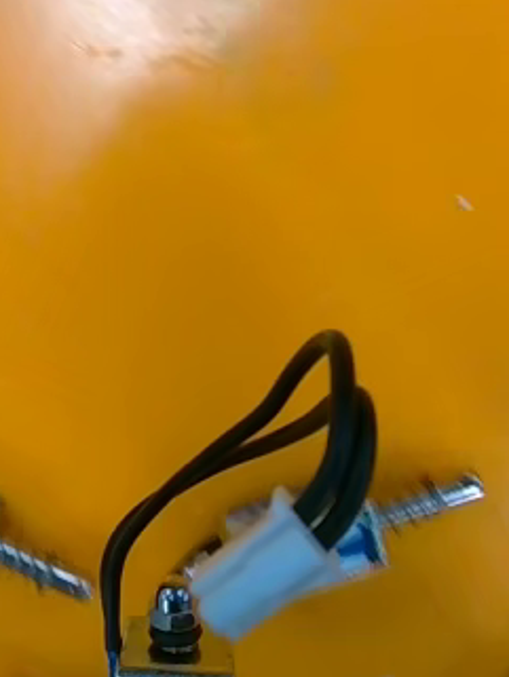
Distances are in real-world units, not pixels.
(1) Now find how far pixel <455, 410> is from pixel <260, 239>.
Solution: It comes to 5.3 centimetres.
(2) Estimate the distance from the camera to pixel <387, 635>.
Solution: That's 18.4 centimetres.
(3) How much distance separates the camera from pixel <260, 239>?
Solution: Close to 16.1 centimetres.
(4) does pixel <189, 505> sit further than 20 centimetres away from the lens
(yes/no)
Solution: no
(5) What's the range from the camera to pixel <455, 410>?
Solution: I'd say 17.3 centimetres.
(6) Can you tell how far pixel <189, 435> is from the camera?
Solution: 16.9 centimetres from the camera.
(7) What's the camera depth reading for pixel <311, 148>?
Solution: 15.8 centimetres.
